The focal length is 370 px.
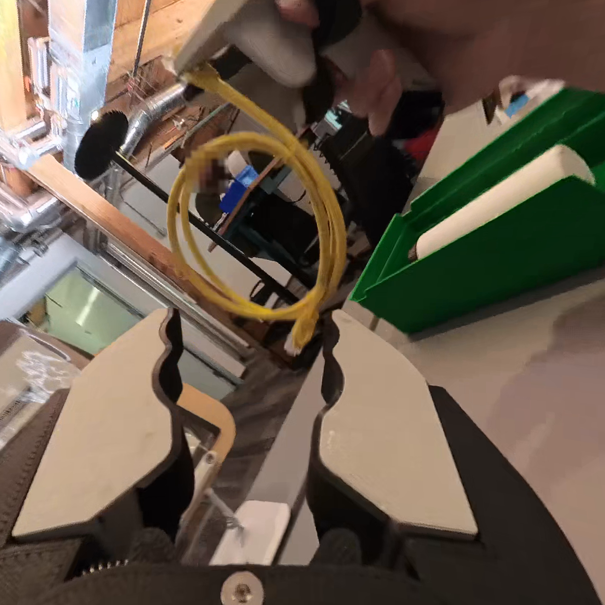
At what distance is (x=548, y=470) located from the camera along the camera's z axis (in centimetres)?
27.6

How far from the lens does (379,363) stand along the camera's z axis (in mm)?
102

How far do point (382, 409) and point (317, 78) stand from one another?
0.219m

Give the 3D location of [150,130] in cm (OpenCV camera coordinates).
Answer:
(-208.9, -226.6, 500.2)

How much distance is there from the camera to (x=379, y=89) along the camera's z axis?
22.1 centimetres

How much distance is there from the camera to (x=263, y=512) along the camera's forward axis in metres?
0.513

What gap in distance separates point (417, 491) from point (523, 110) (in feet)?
3.636

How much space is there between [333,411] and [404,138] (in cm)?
20.3

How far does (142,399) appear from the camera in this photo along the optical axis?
8.0 cm

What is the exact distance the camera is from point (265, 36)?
0.198 metres

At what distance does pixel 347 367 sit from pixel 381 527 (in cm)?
4.3

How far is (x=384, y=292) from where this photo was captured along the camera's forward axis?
50.6 cm

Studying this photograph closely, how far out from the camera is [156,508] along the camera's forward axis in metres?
0.062

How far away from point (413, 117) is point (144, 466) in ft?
0.750

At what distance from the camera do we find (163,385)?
88 millimetres

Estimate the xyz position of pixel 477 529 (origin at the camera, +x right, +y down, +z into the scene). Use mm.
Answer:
(29, 38, 63)

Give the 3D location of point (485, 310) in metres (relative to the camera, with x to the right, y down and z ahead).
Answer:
(0.209, 0.015, 0.468)
